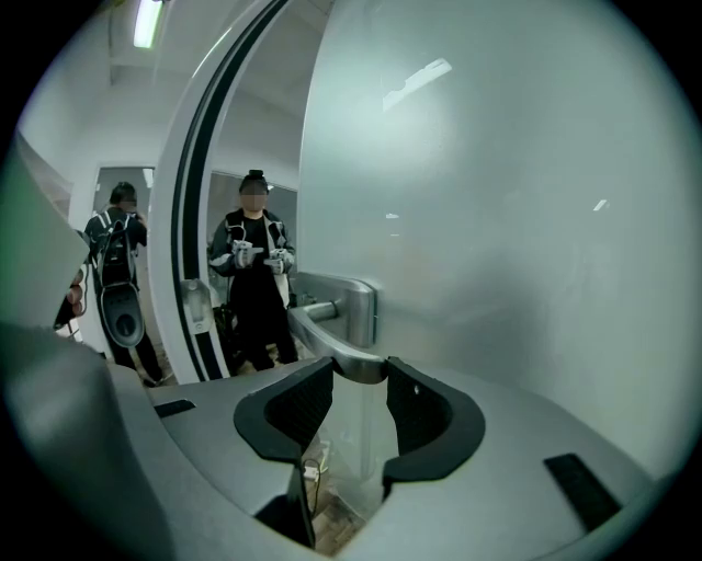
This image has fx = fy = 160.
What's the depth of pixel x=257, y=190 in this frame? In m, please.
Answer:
0.892 m, roughly.
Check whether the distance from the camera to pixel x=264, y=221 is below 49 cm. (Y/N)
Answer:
N
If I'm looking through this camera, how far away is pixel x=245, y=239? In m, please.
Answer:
0.899 m.
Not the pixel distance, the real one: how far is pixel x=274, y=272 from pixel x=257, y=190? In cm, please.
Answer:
My estimate is 54.3 cm.
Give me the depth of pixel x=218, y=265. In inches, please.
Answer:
Its depth is about 31.8 in.
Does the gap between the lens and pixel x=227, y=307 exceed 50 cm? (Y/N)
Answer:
Y
